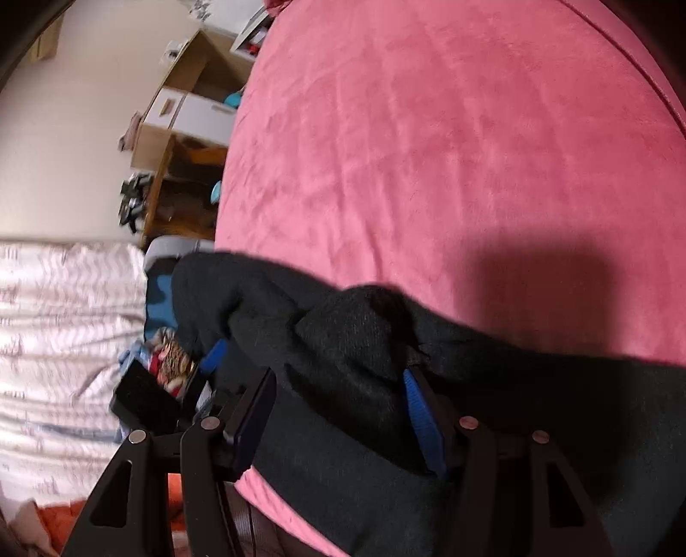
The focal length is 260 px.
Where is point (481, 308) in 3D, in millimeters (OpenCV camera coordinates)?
(66, 5, 111)

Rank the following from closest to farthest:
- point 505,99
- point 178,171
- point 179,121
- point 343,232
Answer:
1. point 505,99
2. point 343,232
3. point 179,121
4. point 178,171

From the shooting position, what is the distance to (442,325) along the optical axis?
0.124 meters

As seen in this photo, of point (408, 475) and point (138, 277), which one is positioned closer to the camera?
point (408, 475)

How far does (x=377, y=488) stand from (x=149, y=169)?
1825mm

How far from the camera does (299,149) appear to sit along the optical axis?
0.226 meters

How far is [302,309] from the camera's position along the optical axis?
0.184 meters

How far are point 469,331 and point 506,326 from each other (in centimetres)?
1.8

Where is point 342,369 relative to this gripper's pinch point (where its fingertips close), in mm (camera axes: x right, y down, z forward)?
(0, 2, 8)

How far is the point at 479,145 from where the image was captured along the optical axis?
0.109 m

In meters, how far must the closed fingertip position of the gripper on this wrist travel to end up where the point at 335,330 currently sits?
0.023

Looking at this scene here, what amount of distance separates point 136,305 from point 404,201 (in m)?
1.438

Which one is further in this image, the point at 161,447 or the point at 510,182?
the point at 510,182

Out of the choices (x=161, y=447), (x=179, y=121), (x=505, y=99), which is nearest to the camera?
(x=161, y=447)

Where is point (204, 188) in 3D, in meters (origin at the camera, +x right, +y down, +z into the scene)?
(-0.839, -0.672, 1.396)

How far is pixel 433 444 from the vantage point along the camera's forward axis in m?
0.073

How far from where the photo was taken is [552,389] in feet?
0.266

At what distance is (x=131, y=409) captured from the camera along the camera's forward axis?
0.637ft

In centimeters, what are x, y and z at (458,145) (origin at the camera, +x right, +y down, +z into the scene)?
(6.6, -8.3, 11.7)

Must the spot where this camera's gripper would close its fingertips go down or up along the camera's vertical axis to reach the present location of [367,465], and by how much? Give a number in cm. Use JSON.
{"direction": "down", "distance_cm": 6.4}

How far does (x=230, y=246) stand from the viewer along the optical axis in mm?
333

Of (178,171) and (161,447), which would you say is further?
(178,171)

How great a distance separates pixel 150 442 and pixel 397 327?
122 millimetres

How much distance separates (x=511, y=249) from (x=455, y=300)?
1.49 inches

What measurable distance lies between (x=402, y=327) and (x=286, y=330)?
75 mm

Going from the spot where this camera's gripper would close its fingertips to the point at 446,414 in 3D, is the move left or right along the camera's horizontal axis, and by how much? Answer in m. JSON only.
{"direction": "right", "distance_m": 0.036}

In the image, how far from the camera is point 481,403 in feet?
0.331
